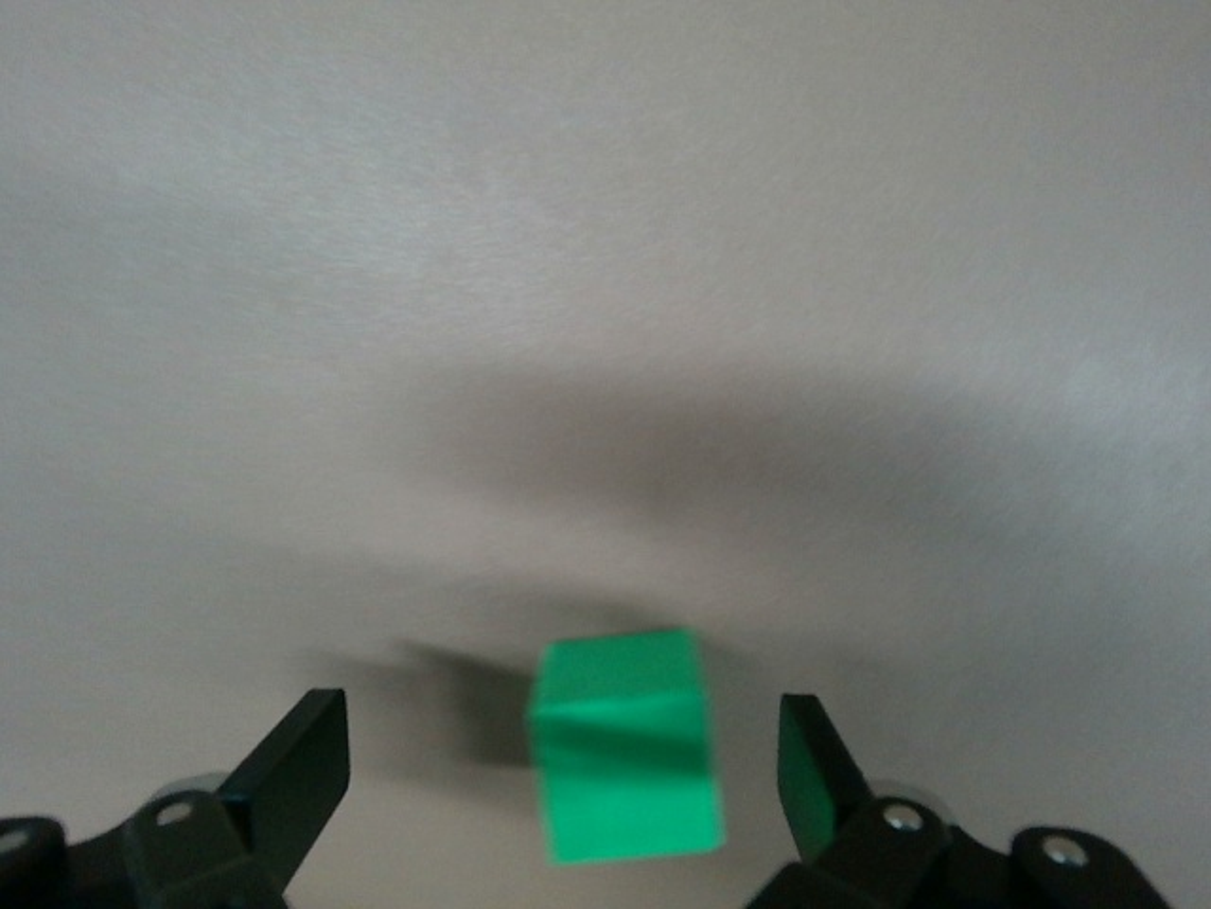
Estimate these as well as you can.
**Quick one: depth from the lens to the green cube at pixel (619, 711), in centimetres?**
13.8 centimetres, roughly.

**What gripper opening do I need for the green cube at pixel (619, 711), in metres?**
Somewhere near 0.033 metres.

